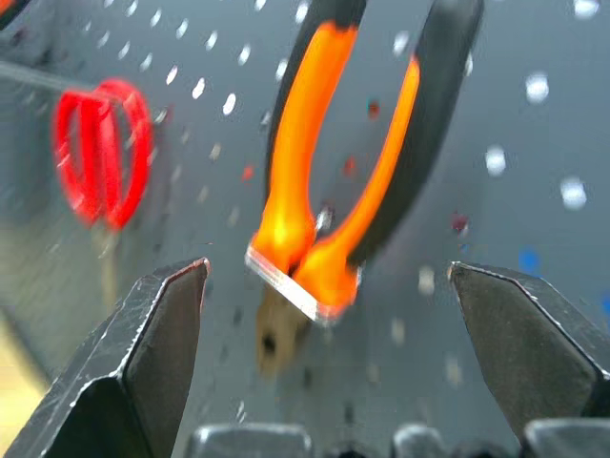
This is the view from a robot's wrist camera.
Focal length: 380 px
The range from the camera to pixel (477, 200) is 4.8 in.
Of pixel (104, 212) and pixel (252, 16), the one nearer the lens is pixel (252, 16).
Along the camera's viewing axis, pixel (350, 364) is 6.0 in out.
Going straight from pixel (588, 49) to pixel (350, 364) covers 5.1 in.
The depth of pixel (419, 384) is 5.4 in.
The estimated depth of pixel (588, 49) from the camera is 4.2 in.
